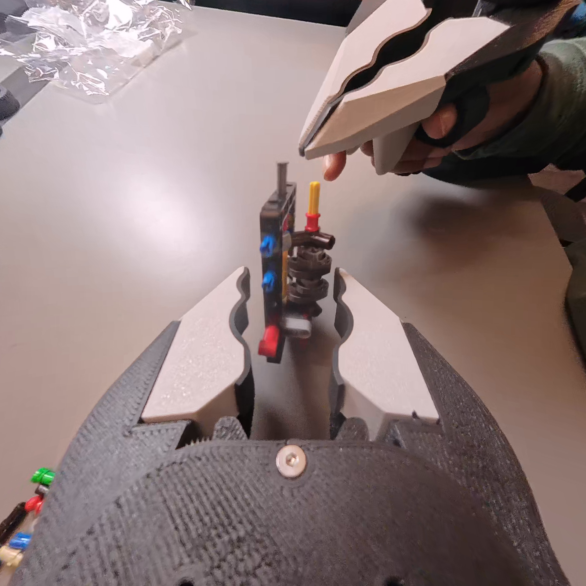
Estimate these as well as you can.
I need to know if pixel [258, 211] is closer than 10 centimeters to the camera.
No

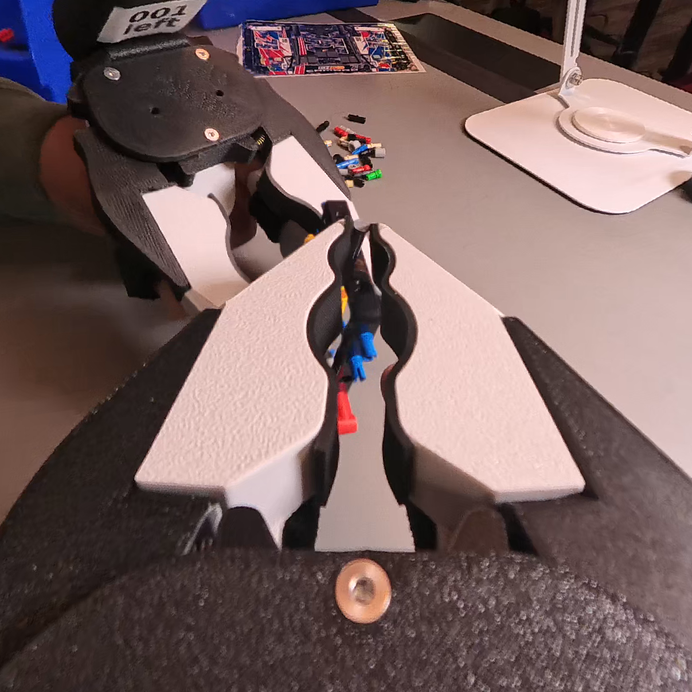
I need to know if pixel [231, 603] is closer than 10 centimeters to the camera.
Yes

